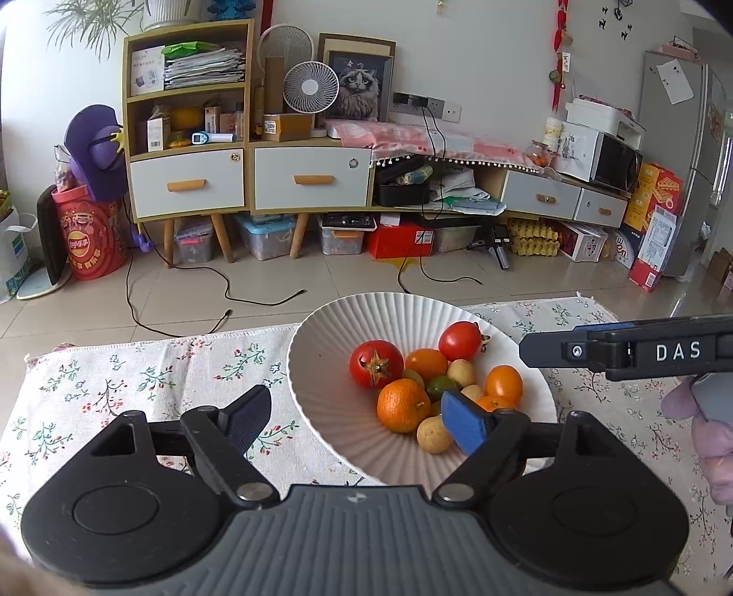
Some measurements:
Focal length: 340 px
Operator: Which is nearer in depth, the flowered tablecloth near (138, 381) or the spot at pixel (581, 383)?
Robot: Pretty sure it's the flowered tablecloth near (138, 381).
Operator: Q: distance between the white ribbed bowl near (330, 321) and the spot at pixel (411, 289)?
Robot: Approximately 79.7 cm.
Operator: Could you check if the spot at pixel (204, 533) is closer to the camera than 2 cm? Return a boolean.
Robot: false
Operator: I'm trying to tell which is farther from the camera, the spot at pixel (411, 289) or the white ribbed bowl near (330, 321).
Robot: My answer is the spot at pixel (411, 289).
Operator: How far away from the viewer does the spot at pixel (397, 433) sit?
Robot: It's roughly 22.3 cm from the lens.
